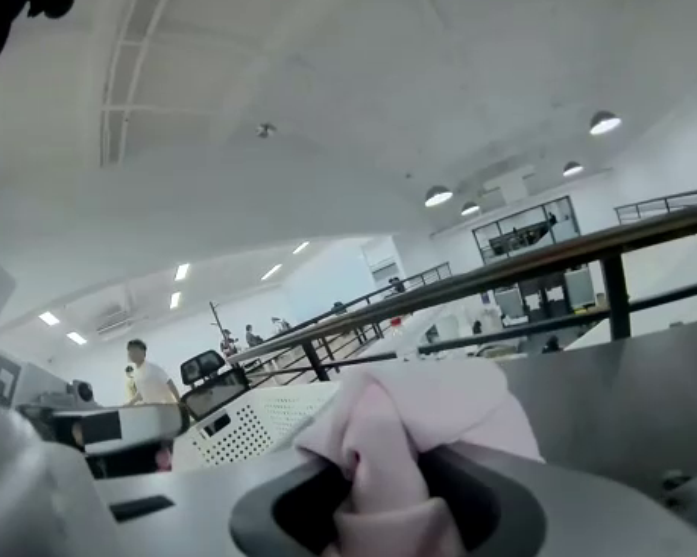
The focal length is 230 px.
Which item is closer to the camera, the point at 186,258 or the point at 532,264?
the point at 532,264

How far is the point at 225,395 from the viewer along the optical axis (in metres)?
1.574

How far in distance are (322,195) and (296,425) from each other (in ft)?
13.320

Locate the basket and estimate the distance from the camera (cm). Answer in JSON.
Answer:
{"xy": [272, 422], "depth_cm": 49.3}

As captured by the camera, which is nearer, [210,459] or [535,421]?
[535,421]

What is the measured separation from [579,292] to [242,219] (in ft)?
30.639

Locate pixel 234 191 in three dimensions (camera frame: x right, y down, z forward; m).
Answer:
(-1.476, -1.136, 2.913)

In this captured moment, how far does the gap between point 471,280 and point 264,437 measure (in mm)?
735

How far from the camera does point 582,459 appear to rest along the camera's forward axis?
6.07 inches

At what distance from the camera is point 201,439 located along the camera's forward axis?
39.4 centimetres

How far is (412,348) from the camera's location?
1.946 ft

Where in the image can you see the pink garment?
(407, 431)

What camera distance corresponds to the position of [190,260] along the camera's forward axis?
244.8cm

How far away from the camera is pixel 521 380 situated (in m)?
0.415

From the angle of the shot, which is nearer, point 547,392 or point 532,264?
point 547,392

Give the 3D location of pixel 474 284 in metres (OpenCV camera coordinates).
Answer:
(0.386, 0.009, 0.643)

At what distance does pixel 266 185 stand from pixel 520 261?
339.9cm

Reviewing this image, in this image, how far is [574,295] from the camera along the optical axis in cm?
549.1

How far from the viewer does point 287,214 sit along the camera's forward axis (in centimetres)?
346.5
